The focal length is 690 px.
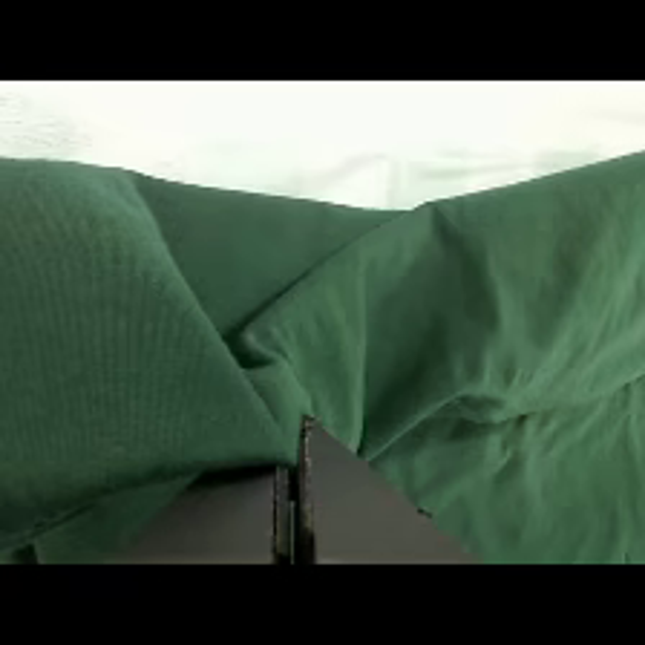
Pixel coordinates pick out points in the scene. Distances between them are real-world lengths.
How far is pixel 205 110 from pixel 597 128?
0.631 feet

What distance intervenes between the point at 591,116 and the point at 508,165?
0.053 metres

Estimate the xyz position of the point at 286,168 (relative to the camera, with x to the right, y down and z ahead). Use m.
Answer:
(-0.005, -0.057, 0.240)

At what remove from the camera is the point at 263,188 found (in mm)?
239

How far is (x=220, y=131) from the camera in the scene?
22.4cm

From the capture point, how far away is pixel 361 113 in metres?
0.248

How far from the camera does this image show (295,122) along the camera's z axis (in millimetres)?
236

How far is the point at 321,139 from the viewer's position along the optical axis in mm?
243

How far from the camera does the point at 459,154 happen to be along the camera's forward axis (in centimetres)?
27.7

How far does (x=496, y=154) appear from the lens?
287mm

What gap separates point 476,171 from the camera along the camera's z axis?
0.933ft

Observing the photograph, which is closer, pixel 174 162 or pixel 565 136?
pixel 174 162

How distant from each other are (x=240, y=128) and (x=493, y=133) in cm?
11.5

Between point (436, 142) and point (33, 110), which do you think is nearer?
point (33, 110)

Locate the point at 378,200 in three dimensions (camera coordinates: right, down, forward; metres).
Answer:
(0.030, -0.051, 0.263)

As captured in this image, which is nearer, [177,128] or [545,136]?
[177,128]

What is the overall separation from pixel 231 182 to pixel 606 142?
0.191 m

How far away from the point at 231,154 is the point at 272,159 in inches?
0.60

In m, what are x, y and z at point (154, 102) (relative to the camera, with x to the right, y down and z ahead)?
(-0.044, -0.070, 0.208)

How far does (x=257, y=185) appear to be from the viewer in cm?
23.7

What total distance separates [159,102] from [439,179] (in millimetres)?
118
